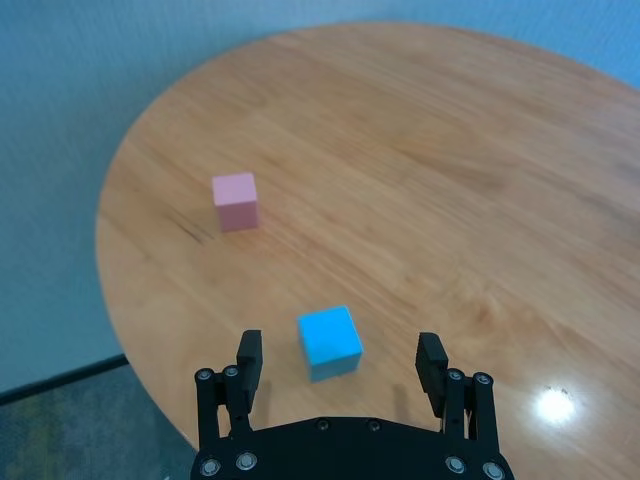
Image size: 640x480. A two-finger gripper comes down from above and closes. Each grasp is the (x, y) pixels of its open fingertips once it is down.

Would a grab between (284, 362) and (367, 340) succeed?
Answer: Yes

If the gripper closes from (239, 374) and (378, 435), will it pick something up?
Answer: No

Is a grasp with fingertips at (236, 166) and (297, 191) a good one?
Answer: No

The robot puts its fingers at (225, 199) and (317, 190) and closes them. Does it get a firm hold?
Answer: No

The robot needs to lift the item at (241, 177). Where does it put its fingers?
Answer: [[203, 214], [271, 205]]

